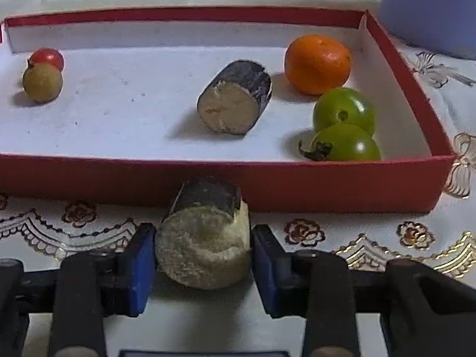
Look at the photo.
(1) Would you say the orange seen at 318,63 is wider than 0.064m? Yes or no?
Solution: no
(2) Who is nearer to the camera, the orange seen at 318,63 or the green fruit seen at 340,106?
Solution: the green fruit
(3) What distance is there between the orange seen at 318,63 and the green fruit seen at 340,106?
Solution: about 0.057m
